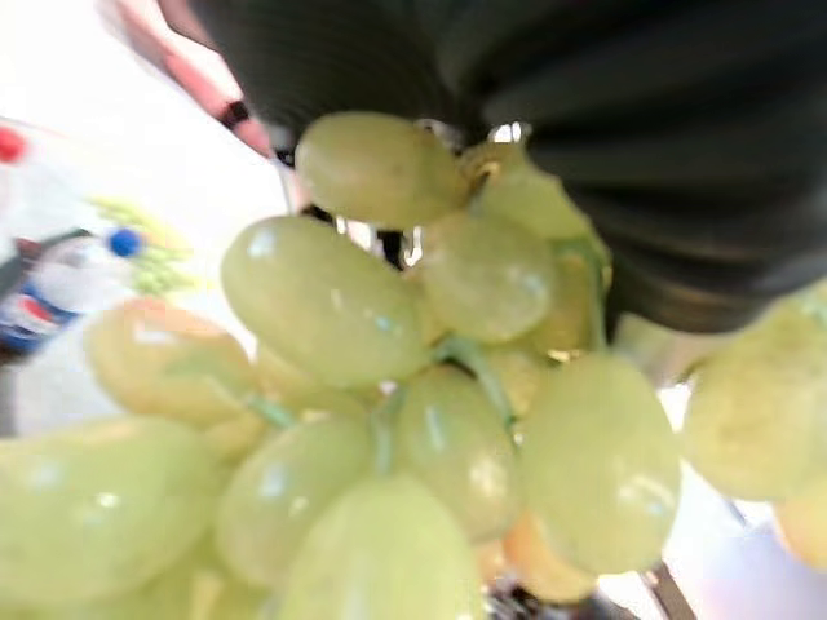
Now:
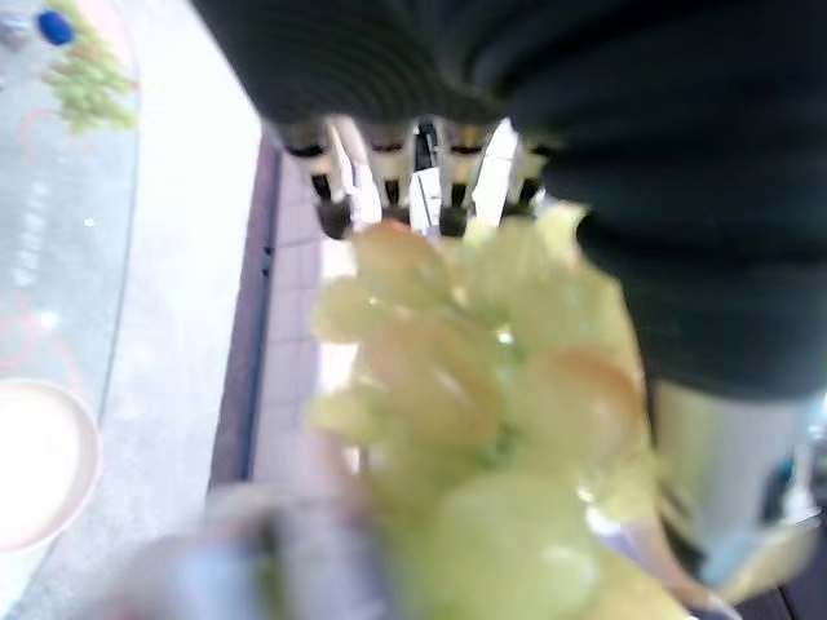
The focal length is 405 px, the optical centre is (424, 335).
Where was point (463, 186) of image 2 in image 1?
moved
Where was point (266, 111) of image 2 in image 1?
on the gripper
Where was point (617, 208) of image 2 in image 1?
on the gripper
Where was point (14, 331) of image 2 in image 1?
hidden
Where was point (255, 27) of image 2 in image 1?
on the gripper
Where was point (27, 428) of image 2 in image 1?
out of view
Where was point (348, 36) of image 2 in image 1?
on the gripper
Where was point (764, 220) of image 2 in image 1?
on the gripper
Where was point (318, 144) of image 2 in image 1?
moved
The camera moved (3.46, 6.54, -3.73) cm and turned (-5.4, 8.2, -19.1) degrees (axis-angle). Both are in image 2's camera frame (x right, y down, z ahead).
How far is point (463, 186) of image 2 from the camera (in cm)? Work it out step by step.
Same point in image 1: it moved, so can't triangulate
Estimated depth: about 13.3 cm
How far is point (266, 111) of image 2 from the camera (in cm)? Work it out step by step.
Same point in image 1: it moves with the camera, so can't triangulate
Estimated depth: about 7.2 cm
